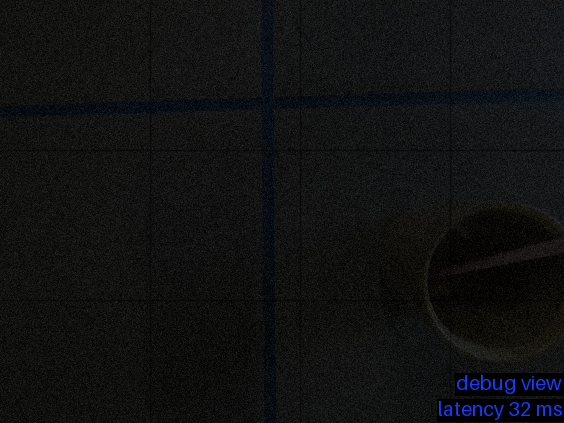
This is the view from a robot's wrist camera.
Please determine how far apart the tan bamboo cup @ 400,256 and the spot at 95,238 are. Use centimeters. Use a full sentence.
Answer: From the tan bamboo cup @ 400,256 to the spot at 95,238 it is 25.5 centimeters.
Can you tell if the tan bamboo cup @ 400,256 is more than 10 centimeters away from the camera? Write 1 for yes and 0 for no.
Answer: 1
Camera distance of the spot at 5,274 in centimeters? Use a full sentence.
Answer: The spot at 5,274 is at a depth of 35.8 centimeters.
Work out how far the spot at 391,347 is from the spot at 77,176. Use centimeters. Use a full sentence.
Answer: The estimated distance from the spot at 77,176 to the spot at 391,347 is 30.4 centimeters.
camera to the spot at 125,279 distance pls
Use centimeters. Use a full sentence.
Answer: Measured from the camera, the spot at 125,279 is 35.2 centimeters away.
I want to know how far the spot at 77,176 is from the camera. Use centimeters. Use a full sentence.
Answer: The distance between the lens and the spot at 77,176 is 35.4 centimeters.
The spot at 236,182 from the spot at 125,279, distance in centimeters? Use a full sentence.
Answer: The distance separating the spot at 236,182 and the spot at 125,279 is roughly 12.8 centimeters.
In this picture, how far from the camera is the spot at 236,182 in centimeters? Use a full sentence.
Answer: The distance from the camera to the spot at 236,182 is 34.6 centimeters.
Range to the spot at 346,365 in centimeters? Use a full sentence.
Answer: The depth of the spot at 346,365 is 34.2 centimeters.
